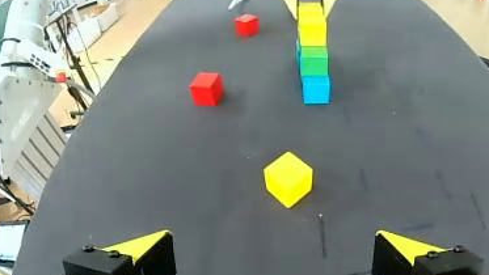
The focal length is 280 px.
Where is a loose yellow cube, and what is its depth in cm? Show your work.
Position in the image: (290, 177)
Endpoints: (272, 162), (306, 196)
Apparent size = sqrt((306 - 272)^2 + (196 - 162)^2) = 48 px
Actual size ≈ 4.2 cm
Depth = focal length * actual size / apparent size = 280 * 4.2 / 48 = 24.5 cm
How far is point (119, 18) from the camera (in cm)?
284.3
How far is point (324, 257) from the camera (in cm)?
20.5
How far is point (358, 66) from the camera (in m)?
0.382
